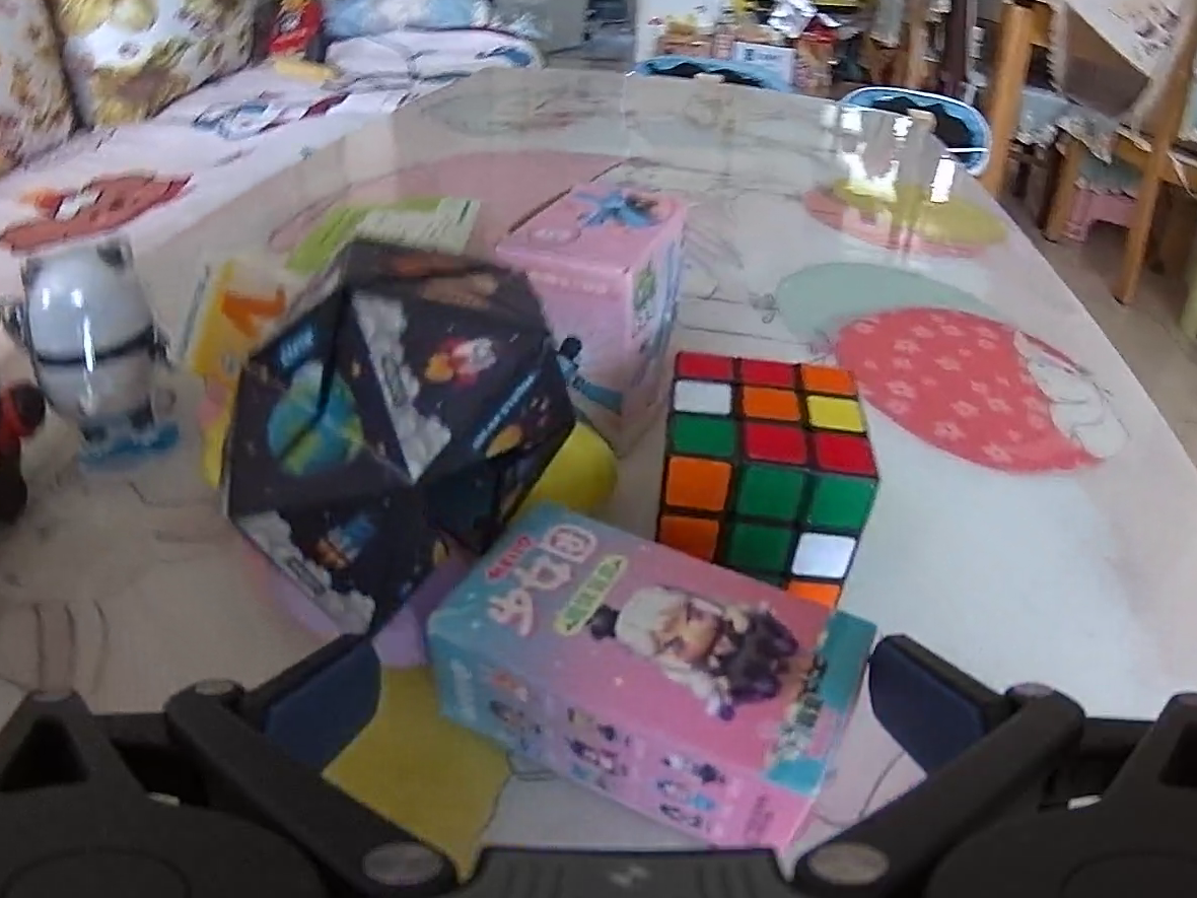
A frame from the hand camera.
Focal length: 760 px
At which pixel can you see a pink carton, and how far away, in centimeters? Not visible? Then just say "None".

x=643, y=678, 13 cm

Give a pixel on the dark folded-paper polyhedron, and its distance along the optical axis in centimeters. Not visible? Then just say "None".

x=390, y=414, 13 cm

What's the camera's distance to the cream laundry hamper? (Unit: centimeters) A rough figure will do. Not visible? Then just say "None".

None

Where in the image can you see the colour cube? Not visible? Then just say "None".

x=765, y=465

